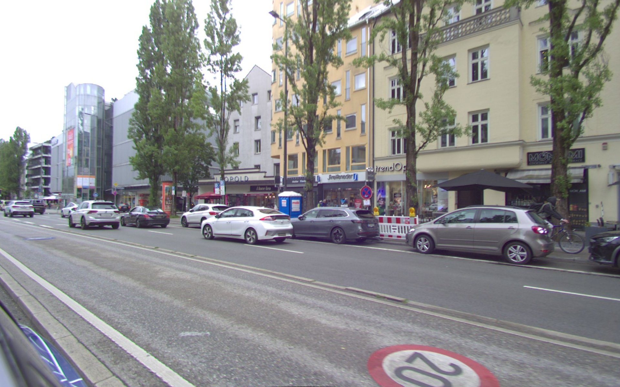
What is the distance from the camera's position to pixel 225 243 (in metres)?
12.8

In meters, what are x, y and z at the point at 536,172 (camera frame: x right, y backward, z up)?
(12.67, -17.64, 1.08)

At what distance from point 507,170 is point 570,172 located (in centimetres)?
669

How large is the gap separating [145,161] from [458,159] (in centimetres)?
3258

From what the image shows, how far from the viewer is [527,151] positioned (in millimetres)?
18230

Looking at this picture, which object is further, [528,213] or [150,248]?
[150,248]

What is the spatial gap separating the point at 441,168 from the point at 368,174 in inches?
206

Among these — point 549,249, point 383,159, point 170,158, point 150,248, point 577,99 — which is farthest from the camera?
point 170,158

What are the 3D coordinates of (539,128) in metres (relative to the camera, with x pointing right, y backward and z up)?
(13.12, -18.05, 3.50)

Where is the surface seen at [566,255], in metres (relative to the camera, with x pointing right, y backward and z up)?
(7.92, -9.77, -1.85)

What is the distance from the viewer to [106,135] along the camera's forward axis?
6880cm

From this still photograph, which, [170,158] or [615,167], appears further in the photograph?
[170,158]

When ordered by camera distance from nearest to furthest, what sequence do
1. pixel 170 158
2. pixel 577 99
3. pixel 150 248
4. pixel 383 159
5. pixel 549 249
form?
pixel 549 249 < pixel 150 248 < pixel 577 99 < pixel 383 159 < pixel 170 158

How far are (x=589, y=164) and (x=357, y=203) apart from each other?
47.8 ft

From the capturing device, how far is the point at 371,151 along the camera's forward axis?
25.2 meters

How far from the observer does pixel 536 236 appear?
8.53 meters

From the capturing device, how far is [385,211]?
24295 mm

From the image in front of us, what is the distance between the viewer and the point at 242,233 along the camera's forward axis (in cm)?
1246

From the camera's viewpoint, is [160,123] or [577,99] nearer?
[577,99]

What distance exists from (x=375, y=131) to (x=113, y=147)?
5706 cm

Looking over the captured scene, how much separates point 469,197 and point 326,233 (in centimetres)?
1240

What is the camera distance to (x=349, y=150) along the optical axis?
88.7ft

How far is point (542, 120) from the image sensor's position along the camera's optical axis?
18.0 m
